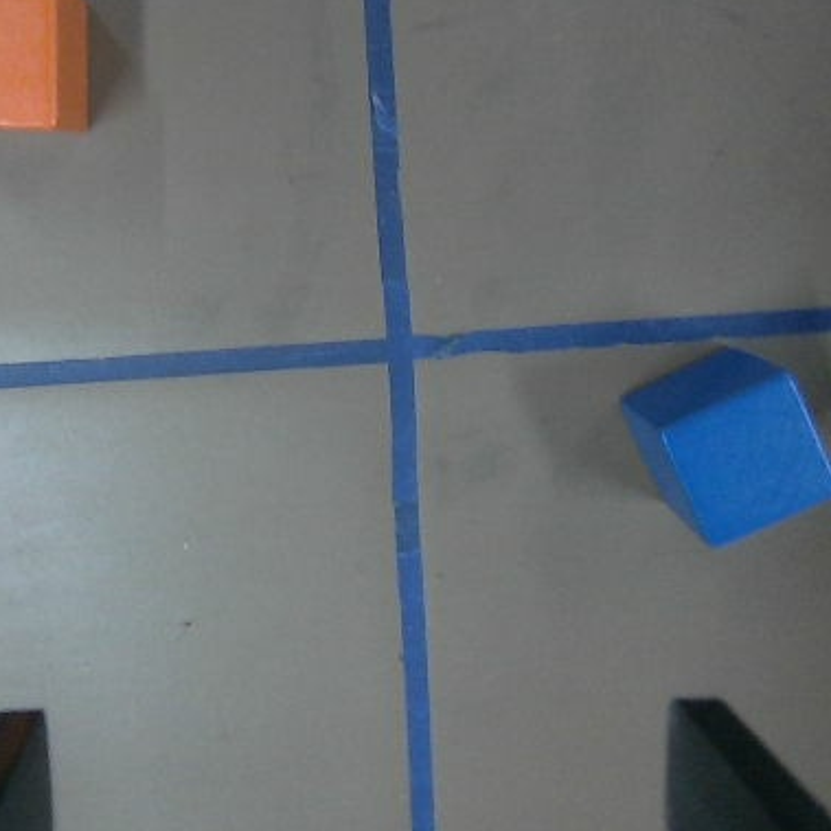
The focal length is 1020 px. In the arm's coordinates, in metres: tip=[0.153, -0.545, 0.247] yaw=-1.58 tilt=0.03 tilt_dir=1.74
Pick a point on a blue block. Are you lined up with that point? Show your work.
Blue block: at (726, 437)
Going straight down, the gripper lands at: (329, 431)
Gap right in the picture ≈ 0.135 m
Gap up in the picture ≈ 0.005 m
Picture right, in the arm's axes = (cos(yaw), sin(yaw)) = (cos(-1.58), sin(-1.58)) = (-0.009, -1.000)
Picture up, in the arm's axes = (-sin(yaw), cos(yaw)) = (1.000, -0.009)
Move = gap right × picture right + gap up × picture up = 0.135 × (-0.009, -1.000) + 0.005 × (1.000, -0.009) = (0.004, -0.135) m
Goal = tip + move = (0.153, -0.545) + (0.004, -0.135) = (0.157, -0.680) m
Distance to move = √(0.004² + (-0.135)²) = 0.135 m
Lined up (within 0.02 m)? 0.135 ≥ 0.02, so no
